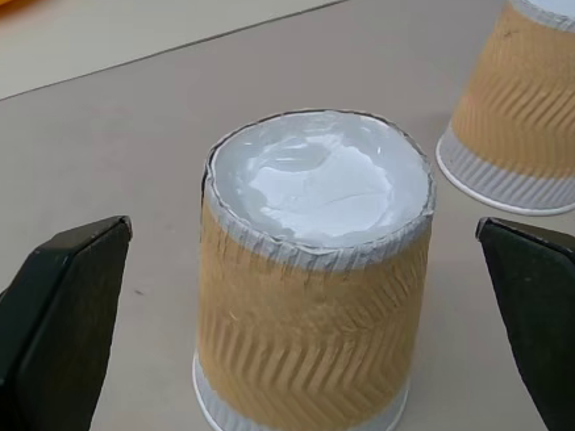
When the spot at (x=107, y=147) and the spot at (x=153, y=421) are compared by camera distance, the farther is the spot at (x=107, y=147).
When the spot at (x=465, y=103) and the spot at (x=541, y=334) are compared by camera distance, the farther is the spot at (x=465, y=103).
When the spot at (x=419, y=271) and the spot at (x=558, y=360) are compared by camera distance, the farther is the spot at (x=419, y=271).
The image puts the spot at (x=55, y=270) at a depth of 71 millimetres.
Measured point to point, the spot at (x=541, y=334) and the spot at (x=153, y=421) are 121 millimetres apart.
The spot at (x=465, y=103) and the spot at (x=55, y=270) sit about 214 millimetres from each other.
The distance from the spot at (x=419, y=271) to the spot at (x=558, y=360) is 51 millimetres.
